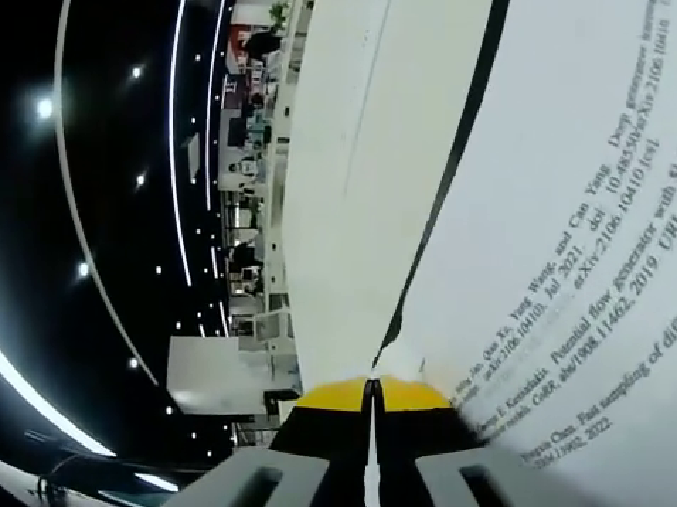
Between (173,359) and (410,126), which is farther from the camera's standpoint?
(173,359)

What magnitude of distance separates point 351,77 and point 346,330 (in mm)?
206

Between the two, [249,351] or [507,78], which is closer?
[507,78]

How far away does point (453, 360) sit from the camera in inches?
3.22

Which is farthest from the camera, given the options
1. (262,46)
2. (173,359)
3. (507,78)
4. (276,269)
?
(173,359)

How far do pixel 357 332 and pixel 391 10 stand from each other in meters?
0.215

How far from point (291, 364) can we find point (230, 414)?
1.446m

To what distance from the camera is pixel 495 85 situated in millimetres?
63

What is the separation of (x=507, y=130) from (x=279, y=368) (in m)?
4.191

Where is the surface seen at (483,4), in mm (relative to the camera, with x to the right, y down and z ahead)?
(47, -85, 66)

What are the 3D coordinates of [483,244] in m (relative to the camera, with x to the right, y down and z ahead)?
(0.038, -0.002, 0.072)

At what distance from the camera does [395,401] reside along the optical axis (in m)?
0.090

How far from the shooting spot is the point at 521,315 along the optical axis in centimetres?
5.7

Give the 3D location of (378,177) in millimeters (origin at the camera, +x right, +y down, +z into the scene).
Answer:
(22, -43, 163)

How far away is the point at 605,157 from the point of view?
0.035m

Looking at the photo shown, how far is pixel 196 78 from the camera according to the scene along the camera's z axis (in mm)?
4857

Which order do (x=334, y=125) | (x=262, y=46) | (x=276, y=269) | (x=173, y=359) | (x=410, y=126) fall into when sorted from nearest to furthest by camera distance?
(x=410, y=126) < (x=334, y=125) < (x=276, y=269) < (x=262, y=46) < (x=173, y=359)

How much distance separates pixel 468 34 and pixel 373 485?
0.857 feet

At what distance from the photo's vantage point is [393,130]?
0.144 meters

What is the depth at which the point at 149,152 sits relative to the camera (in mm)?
3617

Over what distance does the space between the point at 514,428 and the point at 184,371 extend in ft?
15.759

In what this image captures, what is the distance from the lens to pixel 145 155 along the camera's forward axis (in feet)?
11.595
